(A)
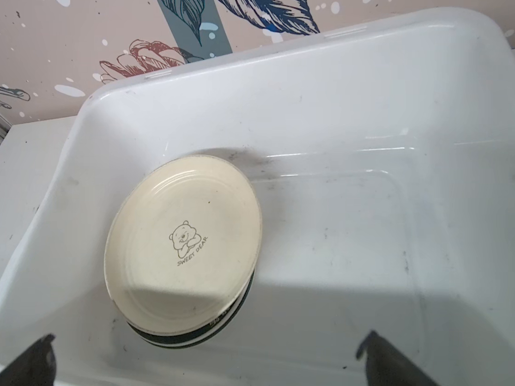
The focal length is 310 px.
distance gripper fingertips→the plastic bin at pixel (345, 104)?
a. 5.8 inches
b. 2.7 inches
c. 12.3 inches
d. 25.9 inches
c.
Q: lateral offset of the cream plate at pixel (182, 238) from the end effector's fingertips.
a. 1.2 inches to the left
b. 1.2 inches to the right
a.
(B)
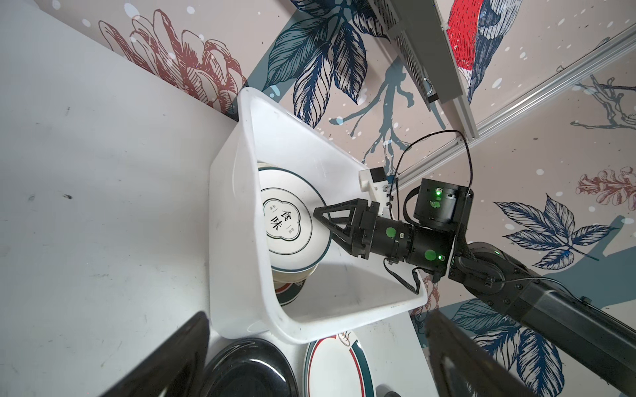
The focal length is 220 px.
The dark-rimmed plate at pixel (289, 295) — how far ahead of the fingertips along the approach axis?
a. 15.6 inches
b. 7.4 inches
b.
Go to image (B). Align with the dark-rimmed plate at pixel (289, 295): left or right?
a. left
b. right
a.
